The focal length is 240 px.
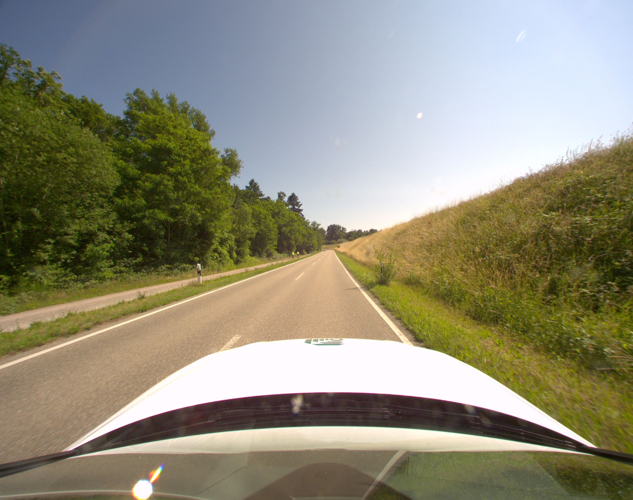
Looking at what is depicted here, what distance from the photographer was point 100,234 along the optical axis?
12.1m

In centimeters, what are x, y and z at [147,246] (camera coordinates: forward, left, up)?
(1624, 1193, 12)

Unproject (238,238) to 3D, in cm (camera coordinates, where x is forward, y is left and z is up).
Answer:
(2865, 1000, 115)

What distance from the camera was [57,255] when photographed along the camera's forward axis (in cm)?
1104

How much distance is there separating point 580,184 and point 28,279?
19.9 metres

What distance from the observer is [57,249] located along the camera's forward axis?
1098 centimetres

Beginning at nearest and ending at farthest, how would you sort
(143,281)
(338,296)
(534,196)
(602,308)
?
1. (602,308)
2. (338,296)
3. (534,196)
4. (143,281)

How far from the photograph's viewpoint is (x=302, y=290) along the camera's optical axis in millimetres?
9092

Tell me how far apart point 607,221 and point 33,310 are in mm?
16793

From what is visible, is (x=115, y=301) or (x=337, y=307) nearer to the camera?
(x=337, y=307)

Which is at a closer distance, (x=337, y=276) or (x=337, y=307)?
(x=337, y=307)

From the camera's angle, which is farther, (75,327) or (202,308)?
(202,308)

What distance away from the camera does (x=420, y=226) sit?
19.3m

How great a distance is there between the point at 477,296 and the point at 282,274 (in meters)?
11.2

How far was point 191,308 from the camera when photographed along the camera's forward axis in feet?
21.1

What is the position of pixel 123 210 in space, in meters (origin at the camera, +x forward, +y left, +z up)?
(13.96, 11.62, 2.22)

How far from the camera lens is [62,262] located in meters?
11.3

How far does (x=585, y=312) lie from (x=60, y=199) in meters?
17.2

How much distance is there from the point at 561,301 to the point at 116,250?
1818 centimetres

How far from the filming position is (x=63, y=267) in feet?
38.2

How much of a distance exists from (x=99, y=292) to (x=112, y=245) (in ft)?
7.52

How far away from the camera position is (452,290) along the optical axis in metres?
6.47

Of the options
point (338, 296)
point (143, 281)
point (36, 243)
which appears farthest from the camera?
point (143, 281)
